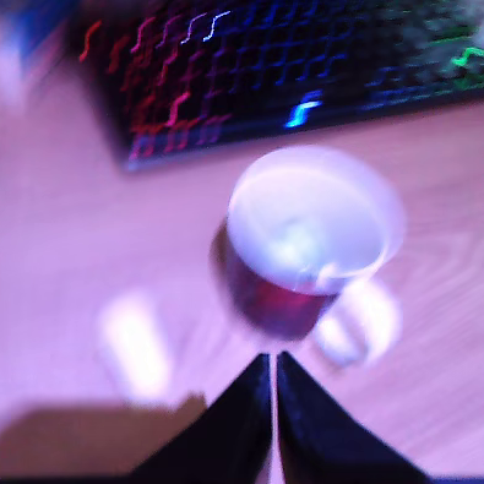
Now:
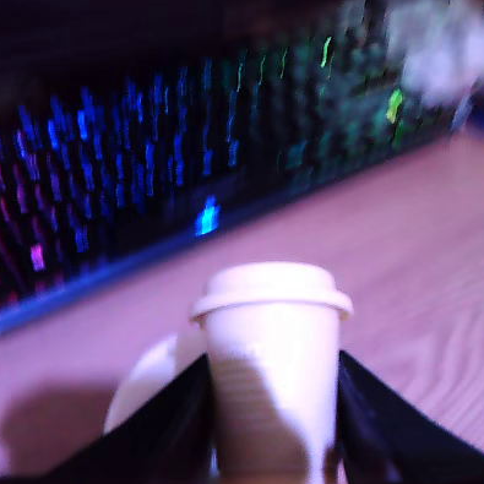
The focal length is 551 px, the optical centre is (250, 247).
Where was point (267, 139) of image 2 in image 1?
[355, 60]
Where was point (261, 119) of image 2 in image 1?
[352, 44]
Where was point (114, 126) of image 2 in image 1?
[235, 29]
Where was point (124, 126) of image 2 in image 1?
[242, 30]
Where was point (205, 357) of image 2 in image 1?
on the gripper
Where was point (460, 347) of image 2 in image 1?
out of view
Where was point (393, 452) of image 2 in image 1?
on the gripper
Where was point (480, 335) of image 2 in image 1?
out of view
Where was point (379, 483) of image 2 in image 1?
on the gripper
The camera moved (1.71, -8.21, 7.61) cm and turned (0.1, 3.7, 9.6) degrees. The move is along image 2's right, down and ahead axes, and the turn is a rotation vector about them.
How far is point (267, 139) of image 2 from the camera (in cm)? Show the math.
Match in image 1: (355, 60)
Lens distortion: small
Corrected for the turn = (355, 60) rotated by (-0.1, -3.7, -9.6) degrees = (286, 51)
Shift in y = 51 - 139 = -88 px
Pixels from centre = 51 - 247 = -196 px
Depth = (focal length * move down - pixels from centre * move ahead) / shift = (551 * (-8.21) - (-196) * 7.61) / (-88) = (-4523.71 - (-1491.56)) / (-88) = -3032.15 / (-88) = 34.5 cm
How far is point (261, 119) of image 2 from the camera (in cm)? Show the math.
Match in image 1: (352, 44)
Lens distortion: small
Corrected for the turn = (352, 44) rotated by (-0.1, -3.7, -9.6) degrees = (281, 36)
Shift in y = 36 - 119 = -83 px
Pixels from centre = 36 - 247 = -211 px
Depth = (focal length * move down - pixels from centre * move ahead) / shift = (551 * (-8.21) - (-211) * 7.61) / (-83) = (-4523.71 - (-1605.71)) / (-83) = -2918 / (-83) = 35.2 cm
